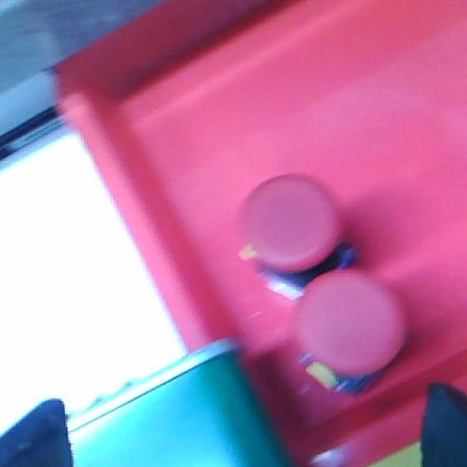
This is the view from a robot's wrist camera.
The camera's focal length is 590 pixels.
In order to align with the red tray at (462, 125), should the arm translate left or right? Right for the red tray at (462, 125).
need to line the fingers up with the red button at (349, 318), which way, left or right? The answer is right.
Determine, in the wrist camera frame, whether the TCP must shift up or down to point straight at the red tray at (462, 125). Nudge it up.
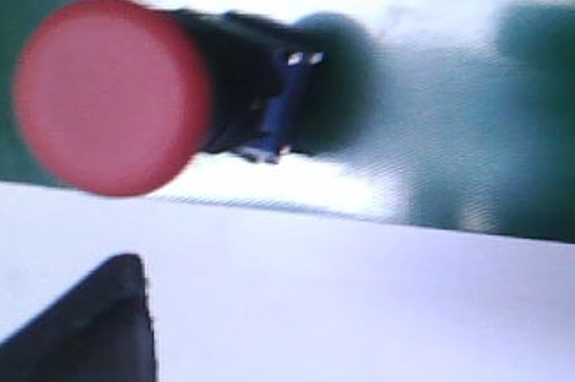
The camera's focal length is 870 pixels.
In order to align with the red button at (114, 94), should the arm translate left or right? Left for the red button at (114, 94).
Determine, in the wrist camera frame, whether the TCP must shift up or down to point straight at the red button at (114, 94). Nudge it up.
